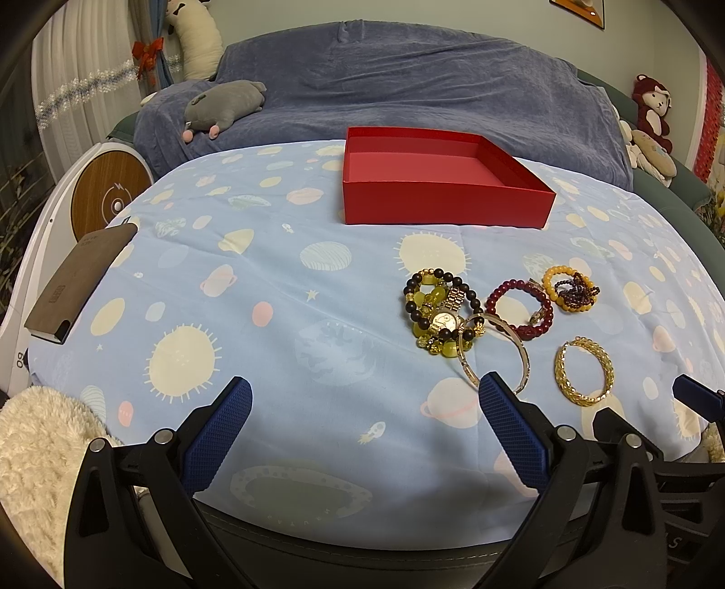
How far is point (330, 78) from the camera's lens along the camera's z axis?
1039mm

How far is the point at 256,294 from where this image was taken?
21.4 cm

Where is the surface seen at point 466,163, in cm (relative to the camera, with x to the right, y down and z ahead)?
(17.6, -22.4, 41.7)

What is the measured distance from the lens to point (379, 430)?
14.2 centimetres

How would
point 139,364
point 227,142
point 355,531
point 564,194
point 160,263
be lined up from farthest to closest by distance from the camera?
point 227,142, point 564,194, point 160,263, point 139,364, point 355,531

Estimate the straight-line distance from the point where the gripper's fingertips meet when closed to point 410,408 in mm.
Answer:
46

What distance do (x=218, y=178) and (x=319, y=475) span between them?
467 millimetres

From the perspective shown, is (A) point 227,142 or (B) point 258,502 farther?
(A) point 227,142

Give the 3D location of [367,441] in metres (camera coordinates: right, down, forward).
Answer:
(0.002, 0.080, 0.138)

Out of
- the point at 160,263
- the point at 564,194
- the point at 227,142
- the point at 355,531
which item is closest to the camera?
the point at 355,531

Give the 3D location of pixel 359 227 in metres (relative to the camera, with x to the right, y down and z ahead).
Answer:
(-0.004, -0.068, 0.277)

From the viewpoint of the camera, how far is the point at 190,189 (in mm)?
387

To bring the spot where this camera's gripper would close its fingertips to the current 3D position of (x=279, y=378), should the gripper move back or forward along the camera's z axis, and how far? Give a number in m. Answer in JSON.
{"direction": "forward", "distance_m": 0.034}

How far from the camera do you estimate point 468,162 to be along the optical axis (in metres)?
0.420

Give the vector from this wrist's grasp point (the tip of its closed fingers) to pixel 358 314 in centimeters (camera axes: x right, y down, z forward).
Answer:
(-0.3, -2.1, 7.0)

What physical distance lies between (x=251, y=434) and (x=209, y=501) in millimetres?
52

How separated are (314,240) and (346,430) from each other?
7.06 inches

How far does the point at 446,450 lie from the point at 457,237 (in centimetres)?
20.1

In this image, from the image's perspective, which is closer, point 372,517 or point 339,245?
point 372,517

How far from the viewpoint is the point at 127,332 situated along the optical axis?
0.185m

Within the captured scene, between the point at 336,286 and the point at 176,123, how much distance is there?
1191mm

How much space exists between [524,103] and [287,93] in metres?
1.166

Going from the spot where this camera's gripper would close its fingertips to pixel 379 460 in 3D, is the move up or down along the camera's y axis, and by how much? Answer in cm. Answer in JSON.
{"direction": "down", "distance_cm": 5.4}

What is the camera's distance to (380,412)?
0.492ft

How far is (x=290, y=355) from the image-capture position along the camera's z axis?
0.176 m

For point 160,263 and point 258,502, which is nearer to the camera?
point 258,502

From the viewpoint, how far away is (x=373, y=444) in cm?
13.6
